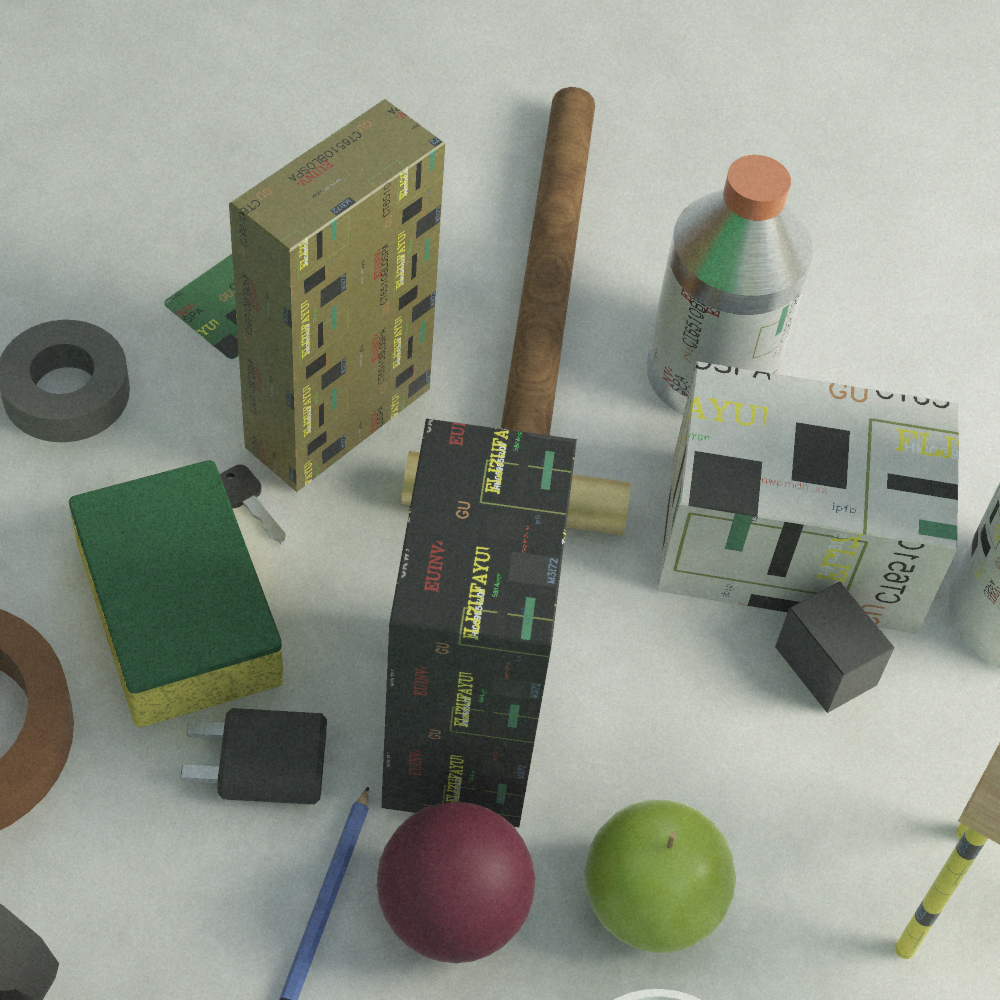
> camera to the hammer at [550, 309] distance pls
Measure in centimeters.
101.8
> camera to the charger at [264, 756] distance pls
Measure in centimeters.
86.8
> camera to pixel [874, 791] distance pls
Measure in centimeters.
89.9
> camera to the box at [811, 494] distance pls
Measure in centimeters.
89.8
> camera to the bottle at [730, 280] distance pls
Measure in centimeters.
93.0
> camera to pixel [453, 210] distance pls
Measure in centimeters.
108.7
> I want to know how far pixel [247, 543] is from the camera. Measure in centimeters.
95.2
